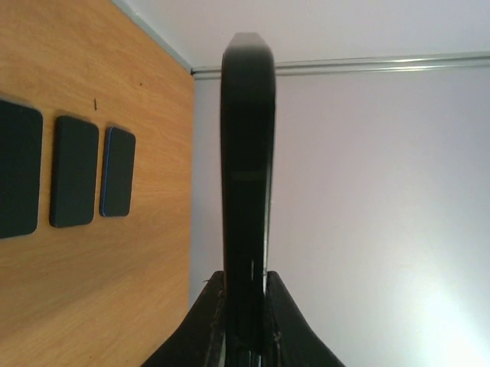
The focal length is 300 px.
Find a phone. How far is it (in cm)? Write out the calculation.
Location: (119, 148)
Edges: (114, 215), (121, 129)
Apparent size = √((121 - 114)² + (215 - 129)²) = 86 px
True size ≈ 14.4 cm
Depth = focal length × true size / apparent size = 300 × 14.4 / 86 = 50.2 cm
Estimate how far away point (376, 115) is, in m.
0.761
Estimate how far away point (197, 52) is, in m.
0.742
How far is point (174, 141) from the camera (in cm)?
71.8
